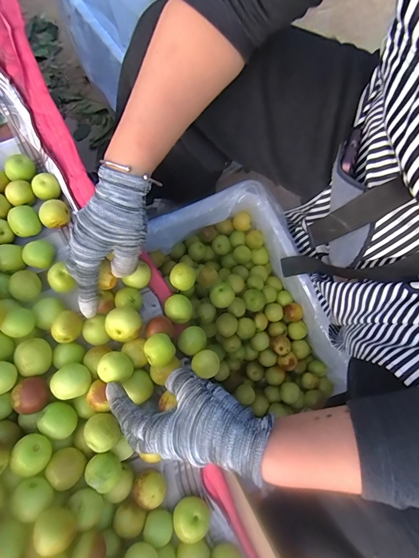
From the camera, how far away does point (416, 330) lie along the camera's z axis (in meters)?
0.325

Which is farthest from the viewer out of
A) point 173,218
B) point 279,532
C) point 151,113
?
point 173,218

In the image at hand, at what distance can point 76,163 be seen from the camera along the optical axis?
36.1 cm

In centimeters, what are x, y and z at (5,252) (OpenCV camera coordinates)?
(-22.8, -3.0, 35.9)

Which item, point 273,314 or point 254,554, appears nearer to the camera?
point 254,554

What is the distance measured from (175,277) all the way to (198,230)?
223 millimetres

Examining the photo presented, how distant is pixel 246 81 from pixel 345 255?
0.230 meters

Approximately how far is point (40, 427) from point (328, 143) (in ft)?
1.440

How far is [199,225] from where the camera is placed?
56.2 cm

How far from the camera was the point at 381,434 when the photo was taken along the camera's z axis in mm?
232

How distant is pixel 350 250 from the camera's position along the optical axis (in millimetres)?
384

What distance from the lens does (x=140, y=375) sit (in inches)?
13.42

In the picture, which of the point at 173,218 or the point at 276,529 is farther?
the point at 173,218

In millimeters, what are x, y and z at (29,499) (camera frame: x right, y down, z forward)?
(-157, 192, 280)

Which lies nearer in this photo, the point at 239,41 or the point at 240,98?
the point at 239,41

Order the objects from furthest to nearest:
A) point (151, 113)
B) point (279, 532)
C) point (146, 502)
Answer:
point (279, 532)
point (146, 502)
point (151, 113)

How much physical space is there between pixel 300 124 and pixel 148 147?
0.649ft

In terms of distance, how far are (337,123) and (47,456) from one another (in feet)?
1.529

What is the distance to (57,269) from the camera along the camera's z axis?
348 millimetres

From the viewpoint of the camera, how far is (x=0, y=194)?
14.57 inches

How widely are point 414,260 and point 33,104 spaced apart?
0.467 m

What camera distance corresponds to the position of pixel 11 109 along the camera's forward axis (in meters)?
0.397

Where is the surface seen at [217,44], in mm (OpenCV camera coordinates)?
(7, -206, 282)
